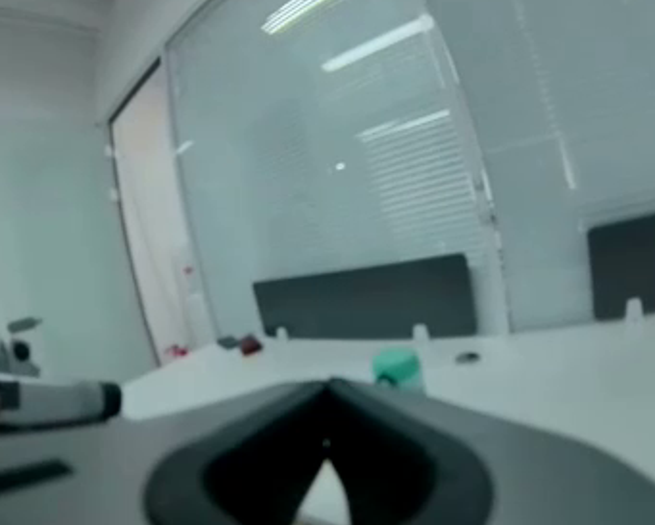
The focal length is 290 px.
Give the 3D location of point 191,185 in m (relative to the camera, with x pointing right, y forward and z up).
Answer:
(-0.673, 1.309, 0.373)

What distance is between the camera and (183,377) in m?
0.940

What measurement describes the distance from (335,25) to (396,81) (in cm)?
32.0

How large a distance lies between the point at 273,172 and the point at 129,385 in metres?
0.983

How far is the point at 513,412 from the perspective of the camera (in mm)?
447

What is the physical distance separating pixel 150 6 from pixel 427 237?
2.189 metres

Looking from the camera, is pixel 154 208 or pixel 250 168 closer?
pixel 250 168

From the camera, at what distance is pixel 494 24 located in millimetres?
570

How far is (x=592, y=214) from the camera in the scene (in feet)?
1.866

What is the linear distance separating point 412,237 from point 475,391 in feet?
1.473

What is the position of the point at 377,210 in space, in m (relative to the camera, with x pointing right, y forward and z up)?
(0.154, 0.867, 0.158)

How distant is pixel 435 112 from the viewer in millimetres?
719

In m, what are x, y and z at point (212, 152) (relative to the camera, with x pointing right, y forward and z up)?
(-0.520, 1.191, 0.489)

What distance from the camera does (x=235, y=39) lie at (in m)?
1.012

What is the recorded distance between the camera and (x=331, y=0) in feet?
2.547

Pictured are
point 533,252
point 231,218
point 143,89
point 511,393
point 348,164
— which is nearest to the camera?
point 511,393

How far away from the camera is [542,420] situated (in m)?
0.399

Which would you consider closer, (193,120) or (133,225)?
(193,120)

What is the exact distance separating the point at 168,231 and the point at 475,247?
7.630ft

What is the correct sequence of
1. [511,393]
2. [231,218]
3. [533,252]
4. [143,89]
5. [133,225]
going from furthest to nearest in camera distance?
[133,225], [143,89], [231,218], [533,252], [511,393]

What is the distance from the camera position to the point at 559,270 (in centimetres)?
63.9

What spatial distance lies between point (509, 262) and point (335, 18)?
3.122ft

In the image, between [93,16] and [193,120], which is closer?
[193,120]
